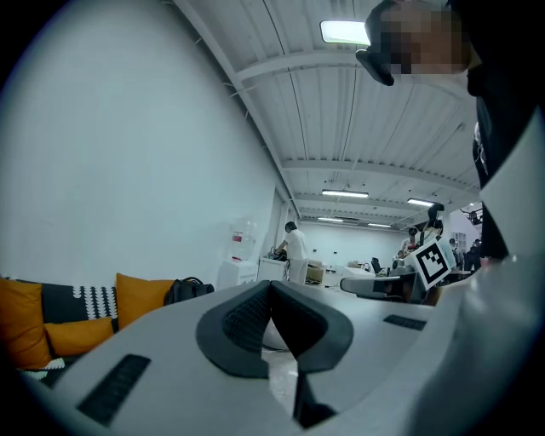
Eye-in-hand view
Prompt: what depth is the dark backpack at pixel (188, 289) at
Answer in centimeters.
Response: roughly 62.4 centimeters

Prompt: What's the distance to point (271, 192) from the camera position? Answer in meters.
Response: roughly 2.318 meters

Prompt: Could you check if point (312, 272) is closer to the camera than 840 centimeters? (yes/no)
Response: yes

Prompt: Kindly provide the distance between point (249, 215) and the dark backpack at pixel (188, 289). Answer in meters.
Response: roughly 1.177 meters

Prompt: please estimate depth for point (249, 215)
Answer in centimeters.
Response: roughly 168.9 centimeters

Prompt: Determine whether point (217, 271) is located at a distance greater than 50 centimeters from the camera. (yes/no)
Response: yes

